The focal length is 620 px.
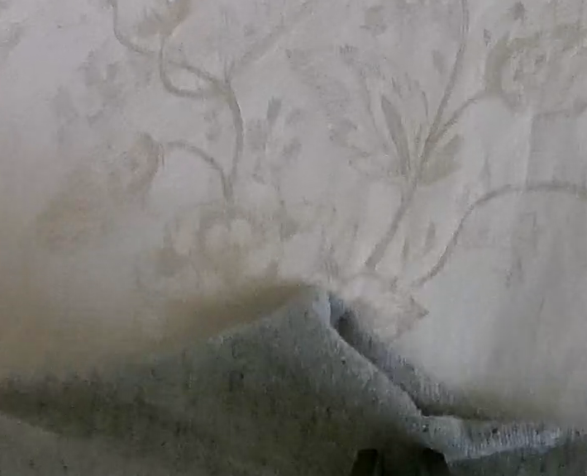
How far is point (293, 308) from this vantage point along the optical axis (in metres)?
0.157

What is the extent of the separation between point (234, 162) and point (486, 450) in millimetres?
128

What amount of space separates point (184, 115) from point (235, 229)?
0.210 ft

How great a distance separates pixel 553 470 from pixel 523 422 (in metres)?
0.013

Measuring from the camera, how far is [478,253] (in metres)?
0.160

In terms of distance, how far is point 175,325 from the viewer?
183 mm

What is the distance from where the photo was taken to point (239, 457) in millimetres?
152

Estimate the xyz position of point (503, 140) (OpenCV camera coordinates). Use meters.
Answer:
(0.061, -0.030, 0.175)

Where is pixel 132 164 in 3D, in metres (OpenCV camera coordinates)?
(-0.063, -0.030, 0.232)

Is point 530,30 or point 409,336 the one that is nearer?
point 409,336

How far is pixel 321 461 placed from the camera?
0.140 m

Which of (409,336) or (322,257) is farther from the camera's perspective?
(322,257)

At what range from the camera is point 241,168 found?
208 mm

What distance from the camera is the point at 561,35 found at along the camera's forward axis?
18.8cm

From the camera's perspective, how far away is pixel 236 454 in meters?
0.152

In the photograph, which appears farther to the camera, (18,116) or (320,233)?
(18,116)

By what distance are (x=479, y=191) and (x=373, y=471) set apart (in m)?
0.090

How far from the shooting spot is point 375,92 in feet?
0.665

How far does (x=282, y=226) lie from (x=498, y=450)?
0.094 metres

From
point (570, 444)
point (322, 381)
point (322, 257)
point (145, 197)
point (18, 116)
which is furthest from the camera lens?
point (18, 116)

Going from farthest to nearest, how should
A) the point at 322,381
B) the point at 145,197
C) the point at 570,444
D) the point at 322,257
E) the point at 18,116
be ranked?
the point at 18,116
the point at 145,197
the point at 322,257
the point at 322,381
the point at 570,444

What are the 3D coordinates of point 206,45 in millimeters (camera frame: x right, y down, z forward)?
(-39, -83, 253)

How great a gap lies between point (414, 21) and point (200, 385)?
0.148m
